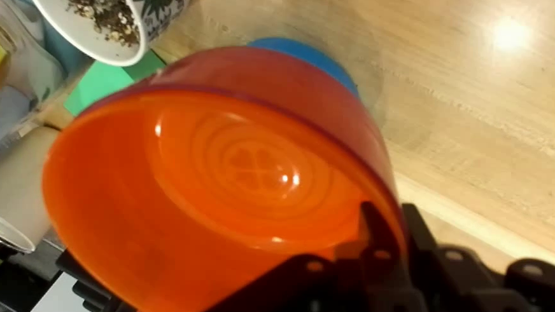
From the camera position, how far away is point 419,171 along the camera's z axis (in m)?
0.323

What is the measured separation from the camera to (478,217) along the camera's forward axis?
1.073ft

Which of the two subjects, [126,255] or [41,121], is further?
[41,121]

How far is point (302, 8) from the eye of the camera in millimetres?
273

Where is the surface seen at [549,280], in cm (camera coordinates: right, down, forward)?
(6.6, 3.0, 10.8)

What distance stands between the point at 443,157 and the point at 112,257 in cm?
21.1

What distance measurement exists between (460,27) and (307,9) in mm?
86

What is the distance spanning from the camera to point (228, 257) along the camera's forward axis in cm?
22.0

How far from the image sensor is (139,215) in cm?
20.6

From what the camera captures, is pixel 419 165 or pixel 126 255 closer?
pixel 126 255

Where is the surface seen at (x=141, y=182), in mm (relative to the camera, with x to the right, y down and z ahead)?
(-58, 12, 204)

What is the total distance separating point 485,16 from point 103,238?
20.0 centimetres

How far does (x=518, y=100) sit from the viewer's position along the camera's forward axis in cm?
24.5

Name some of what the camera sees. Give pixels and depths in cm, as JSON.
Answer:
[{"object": "orange bowl", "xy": [257, 145], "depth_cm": 19.7}]

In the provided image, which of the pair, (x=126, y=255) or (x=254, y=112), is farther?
(x=126, y=255)

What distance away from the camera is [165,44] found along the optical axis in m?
0.354

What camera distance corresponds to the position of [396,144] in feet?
1.036

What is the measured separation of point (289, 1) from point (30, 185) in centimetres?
38.0
